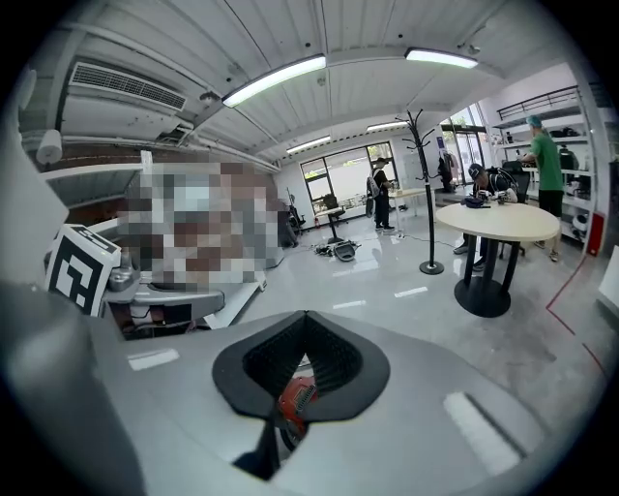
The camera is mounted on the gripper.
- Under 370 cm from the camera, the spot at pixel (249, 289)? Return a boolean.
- True
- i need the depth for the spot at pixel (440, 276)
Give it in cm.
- 120.6 cm
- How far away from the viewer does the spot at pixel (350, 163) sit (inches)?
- 178.3 in
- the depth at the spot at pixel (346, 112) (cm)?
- 247.4 cm
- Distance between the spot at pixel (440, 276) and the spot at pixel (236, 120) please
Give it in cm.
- 365.2 cm
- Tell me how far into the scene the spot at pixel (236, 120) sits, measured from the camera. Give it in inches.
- 74.2 in
